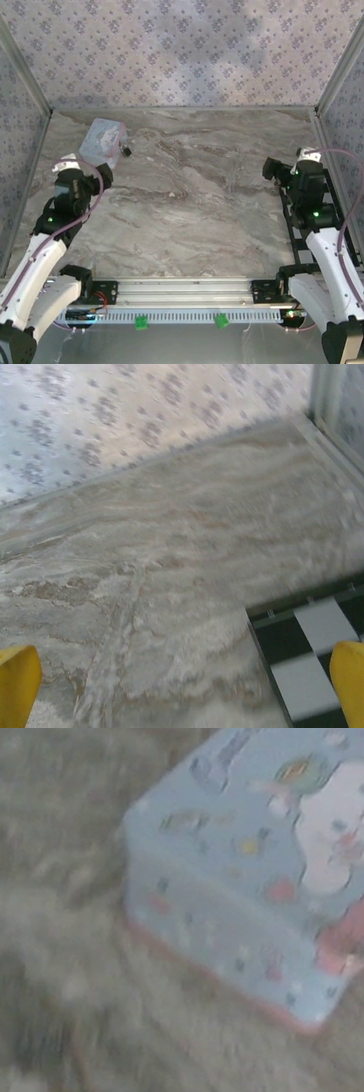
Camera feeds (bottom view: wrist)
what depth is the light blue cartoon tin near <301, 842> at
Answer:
~0.312 m
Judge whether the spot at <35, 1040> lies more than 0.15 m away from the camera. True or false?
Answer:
True
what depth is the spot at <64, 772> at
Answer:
~0.432 m
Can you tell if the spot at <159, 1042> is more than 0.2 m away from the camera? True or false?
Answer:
True
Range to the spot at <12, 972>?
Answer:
~0.343 m
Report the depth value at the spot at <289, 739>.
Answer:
~0.357 m
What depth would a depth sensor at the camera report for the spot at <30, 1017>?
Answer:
~0.329 m
